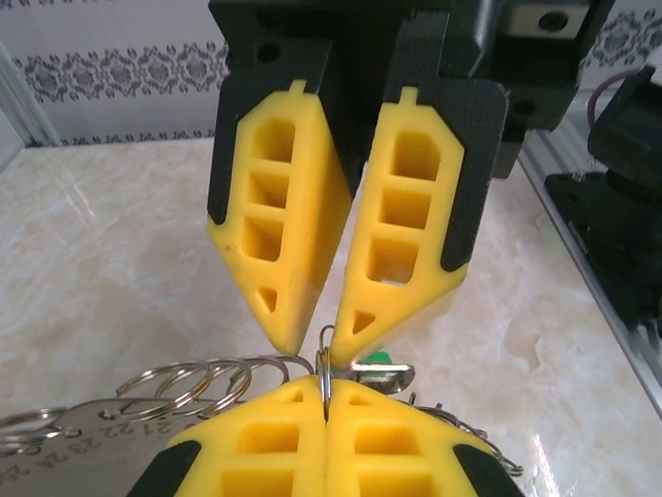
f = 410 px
Of the point at column 295, row 203 and the point at column 531, row 150, the one with the larger depth is the point at column 531, row 150.
Looking through the camera, the point at column 301, row 384 is about 0.086 m away.
Measured from the camera, the farther of the point at column 245, row 70 and the point at column 161, row 98 is the point at column 161, row 98.
